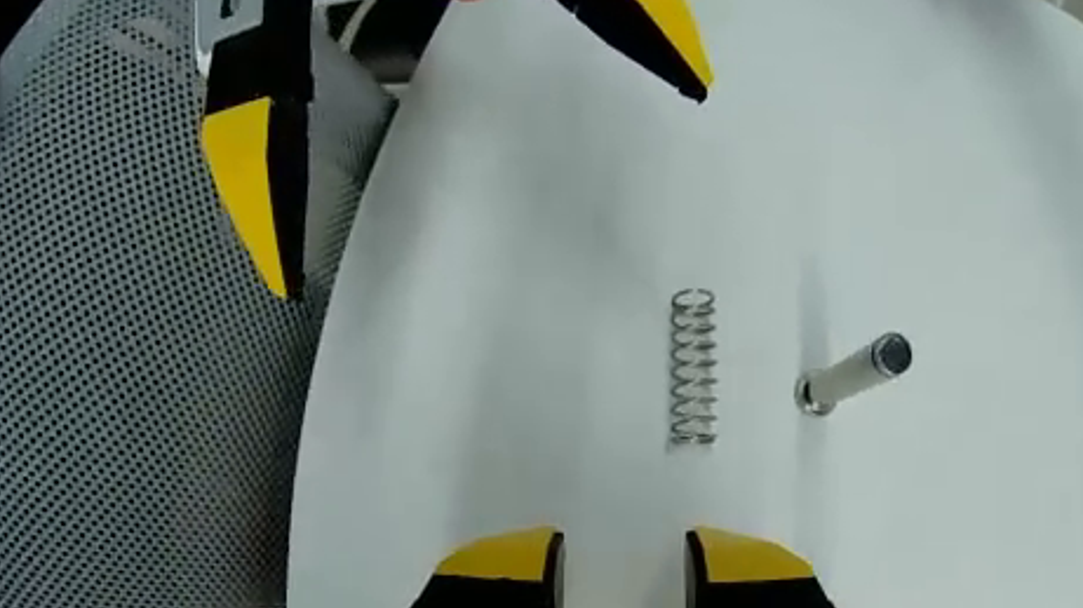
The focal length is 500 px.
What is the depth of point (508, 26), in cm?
23.7
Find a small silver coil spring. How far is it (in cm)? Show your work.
Position in the image: (694, 402)
Endpoints: (693, 289), (693, 442)
Apparent size = 442 - 289 = 153 px
Actual size ~ 5.5 cm
Depth = focal length * actual size / apparent size = 500 * 5.5 / 153 = 18.0 cm
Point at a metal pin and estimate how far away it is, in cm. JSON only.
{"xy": [882, 360], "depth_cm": 11.2}
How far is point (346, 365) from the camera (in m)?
0.18
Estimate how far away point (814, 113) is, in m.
0.21
